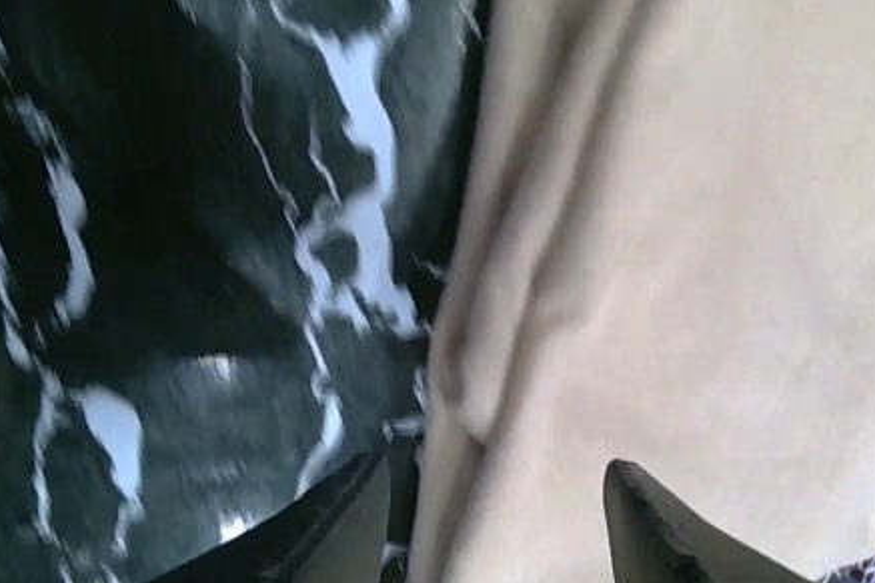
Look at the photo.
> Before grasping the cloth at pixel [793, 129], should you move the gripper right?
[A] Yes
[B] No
A
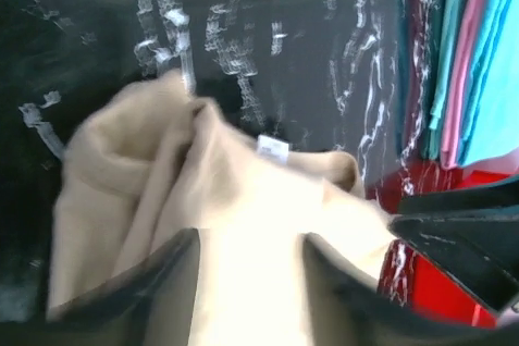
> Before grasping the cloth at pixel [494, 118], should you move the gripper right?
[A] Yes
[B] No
A
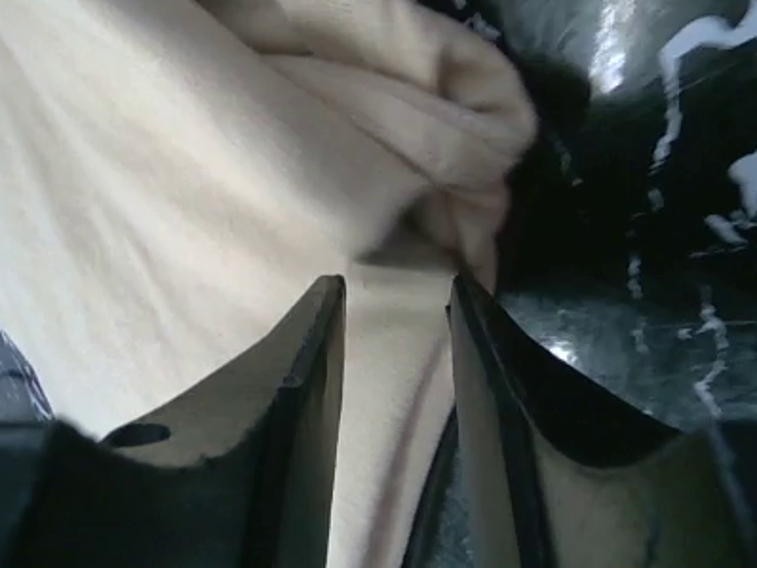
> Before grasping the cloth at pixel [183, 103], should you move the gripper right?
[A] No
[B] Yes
A
